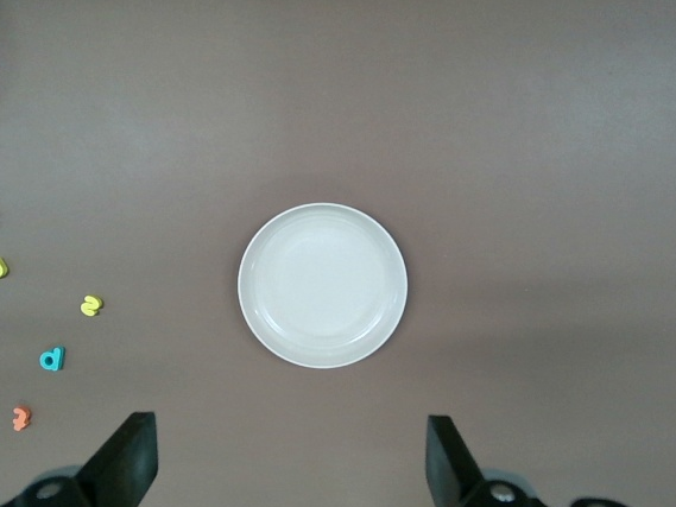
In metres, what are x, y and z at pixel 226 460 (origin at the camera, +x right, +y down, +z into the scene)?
(-0.147, 0.272, 0.596)

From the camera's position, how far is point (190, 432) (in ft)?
1.938

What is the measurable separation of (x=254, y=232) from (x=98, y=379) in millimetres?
283

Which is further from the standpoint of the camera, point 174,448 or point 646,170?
point 174,448

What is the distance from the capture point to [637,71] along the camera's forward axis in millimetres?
529

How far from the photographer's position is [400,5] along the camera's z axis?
51.9cm

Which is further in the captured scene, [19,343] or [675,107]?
[19,343]

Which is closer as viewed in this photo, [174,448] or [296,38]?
[296,38]

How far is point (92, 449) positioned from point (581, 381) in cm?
64.0

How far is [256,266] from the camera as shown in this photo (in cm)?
54.8

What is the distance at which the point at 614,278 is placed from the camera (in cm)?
56.1

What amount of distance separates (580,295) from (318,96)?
0.394 metres

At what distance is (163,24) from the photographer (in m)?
0.521

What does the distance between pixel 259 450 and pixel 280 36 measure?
512 millimetres

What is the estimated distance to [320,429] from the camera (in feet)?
1.932

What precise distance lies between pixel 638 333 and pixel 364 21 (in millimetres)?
498

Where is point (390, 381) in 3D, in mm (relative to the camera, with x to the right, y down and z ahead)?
(66, 162, 579)

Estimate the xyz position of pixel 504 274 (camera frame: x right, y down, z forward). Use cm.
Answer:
(20.1, 2.6, 56.0)

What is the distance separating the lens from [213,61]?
0.527 metres

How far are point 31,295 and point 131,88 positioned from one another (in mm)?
287

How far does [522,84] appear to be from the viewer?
531 mm
